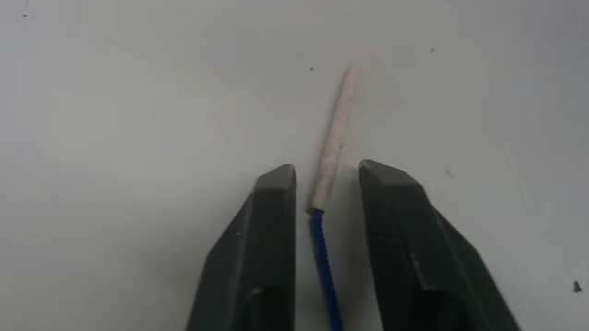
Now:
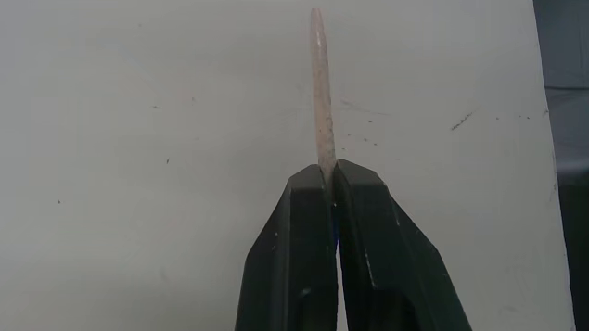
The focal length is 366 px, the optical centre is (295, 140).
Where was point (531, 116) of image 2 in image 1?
out of view
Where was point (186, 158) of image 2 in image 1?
[452, 32]
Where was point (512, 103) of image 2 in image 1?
out of view
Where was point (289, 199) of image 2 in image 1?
on the gripper
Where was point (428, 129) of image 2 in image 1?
out of view
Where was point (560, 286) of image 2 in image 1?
out of view
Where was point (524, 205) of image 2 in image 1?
out of view
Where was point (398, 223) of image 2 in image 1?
on the gripper
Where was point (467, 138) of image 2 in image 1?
out of view
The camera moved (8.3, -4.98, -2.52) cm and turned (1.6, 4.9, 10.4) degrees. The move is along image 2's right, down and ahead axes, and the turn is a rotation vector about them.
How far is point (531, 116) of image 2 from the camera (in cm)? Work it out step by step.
Match in image 1: out of view, so can't triangulate
Depth by eye ≈ 17.7 cm
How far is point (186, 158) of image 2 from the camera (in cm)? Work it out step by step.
Match in image 1: (452, 32)
Lens distortion: small
Corrected for the turn = (452, 32) rotated by (-1.6, -4.9, -10.4) degrees = (395, 23)
Parallax in x = 395 - 186 = 209 px
Pixels from centre = 395 - 295 = 100 px
Depth = (focal length × move right - pixels from centre × move ahead) / parallax = (366 × 8.3 - 100 × (-2.52)) / 209 = (3037.8 - (-252)) / 209 = 3289.8 / 209 = 15.7 cm
